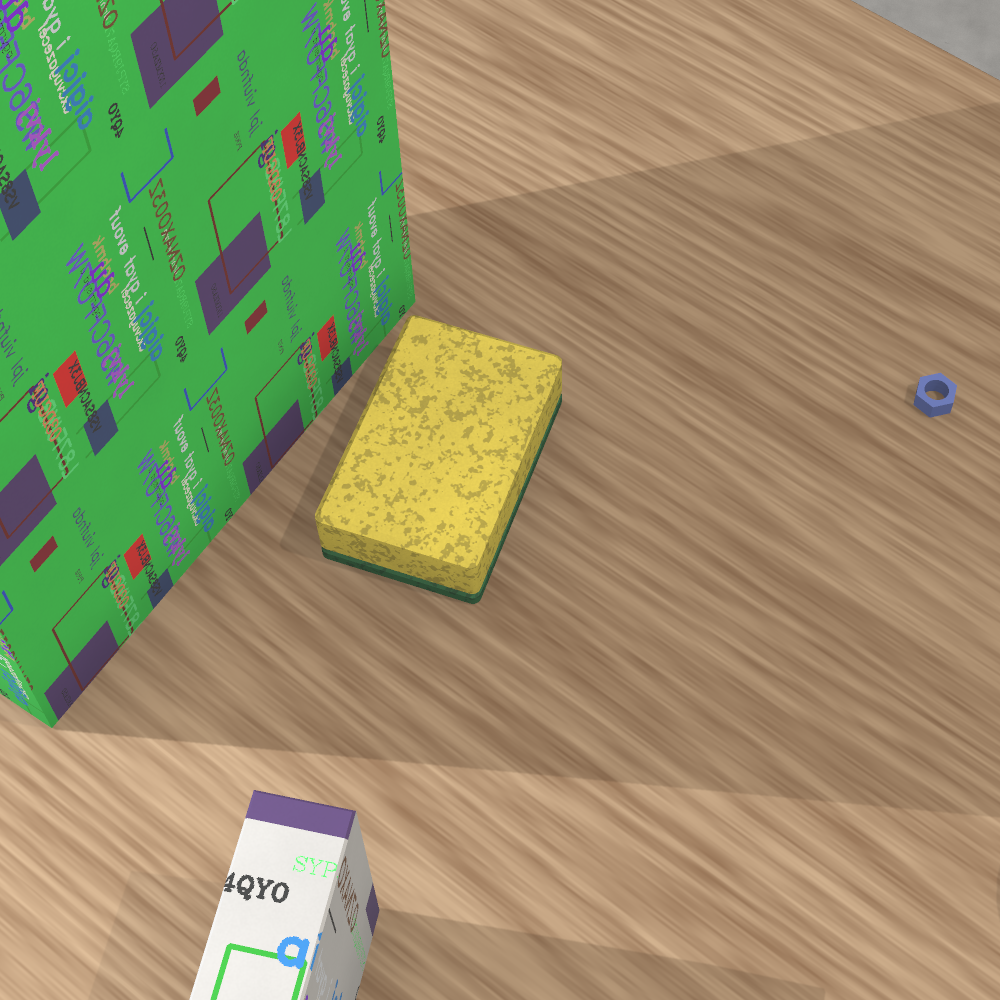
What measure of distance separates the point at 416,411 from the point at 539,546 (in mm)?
61

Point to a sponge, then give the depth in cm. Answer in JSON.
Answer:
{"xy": [441, 459], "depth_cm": 64.4}

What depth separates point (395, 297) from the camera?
693 millimetres

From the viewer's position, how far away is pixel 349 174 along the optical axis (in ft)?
2.022

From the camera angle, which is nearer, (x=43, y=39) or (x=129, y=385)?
(x=43, y=39)

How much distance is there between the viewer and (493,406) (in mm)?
654

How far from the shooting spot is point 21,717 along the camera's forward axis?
631mm

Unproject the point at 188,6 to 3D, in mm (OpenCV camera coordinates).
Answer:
(-78, -124, 496)

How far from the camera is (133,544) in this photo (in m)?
0.614

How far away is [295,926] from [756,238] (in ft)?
1.081

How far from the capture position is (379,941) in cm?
59.2

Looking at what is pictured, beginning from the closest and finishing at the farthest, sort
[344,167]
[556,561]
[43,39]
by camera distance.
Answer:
[43,39] < [344,167] < [556,561]

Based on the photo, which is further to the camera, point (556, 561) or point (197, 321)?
point (556, 561)

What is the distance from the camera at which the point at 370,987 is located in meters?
0.585

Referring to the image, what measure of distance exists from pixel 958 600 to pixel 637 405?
128mm

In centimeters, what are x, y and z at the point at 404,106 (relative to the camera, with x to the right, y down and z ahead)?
(-3.7, -15.1, 75.7)

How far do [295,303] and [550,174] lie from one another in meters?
0.151

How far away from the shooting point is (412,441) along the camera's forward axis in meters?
0.648
